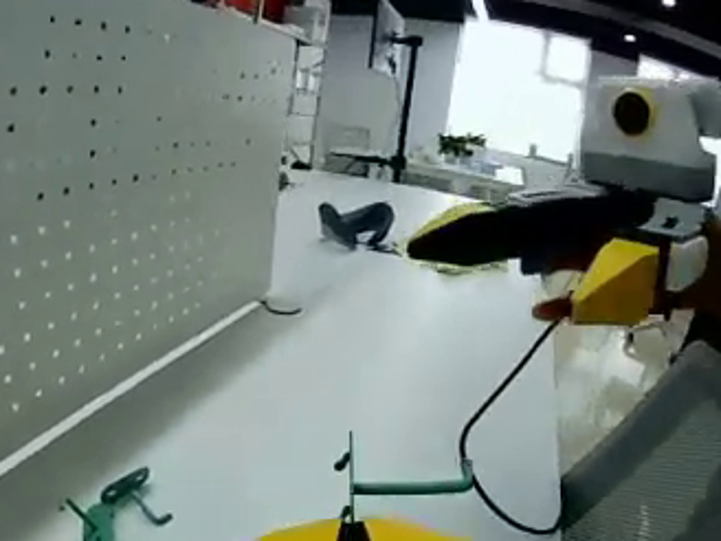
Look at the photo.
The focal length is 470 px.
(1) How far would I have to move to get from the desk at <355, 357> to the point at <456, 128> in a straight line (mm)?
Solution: ~5223 mm
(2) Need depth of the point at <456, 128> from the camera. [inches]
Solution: ~209.1 in
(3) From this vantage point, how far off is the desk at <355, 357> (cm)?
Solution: ~54.7 cm
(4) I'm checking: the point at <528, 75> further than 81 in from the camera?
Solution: yes
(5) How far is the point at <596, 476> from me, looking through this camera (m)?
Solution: ~0.338 m
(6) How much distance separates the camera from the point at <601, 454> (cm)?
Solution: ~34.9 cm
